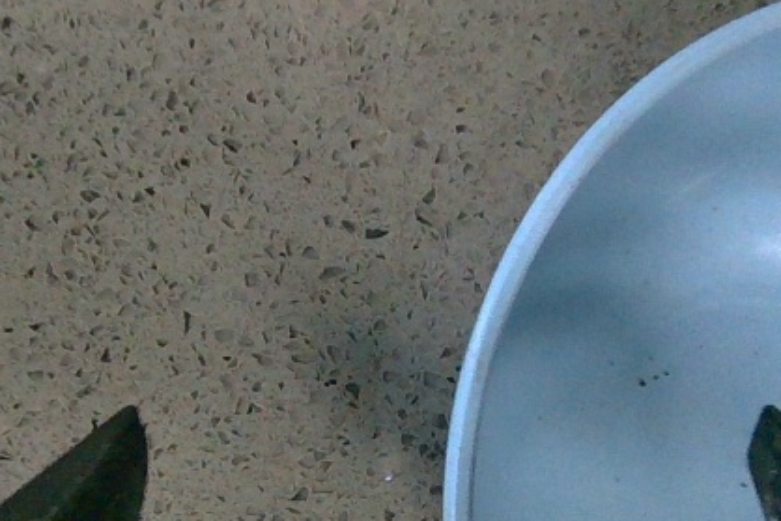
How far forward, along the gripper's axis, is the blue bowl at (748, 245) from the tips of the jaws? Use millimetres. 45 mm
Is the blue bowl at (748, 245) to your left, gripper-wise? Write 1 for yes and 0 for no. 0
